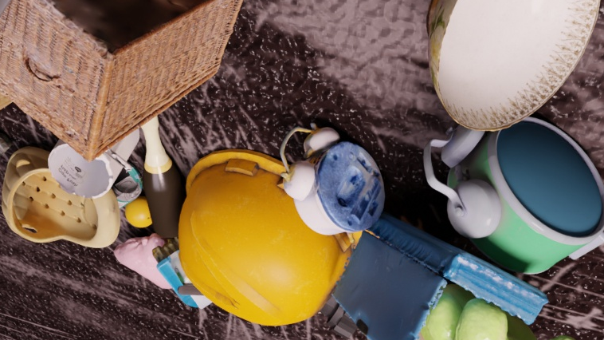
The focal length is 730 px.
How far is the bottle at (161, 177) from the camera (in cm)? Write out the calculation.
Opposite edges: (146, 122), (176, 237)
Physical span: about 13.9 cm
Apparent span = sqrt((176 - 146)^2 + (237 - 122)^2) = 119 px
Distance from the camera = focal length * physical span / apparent span = 730 * 13.9 / 119 = 85.3 cm
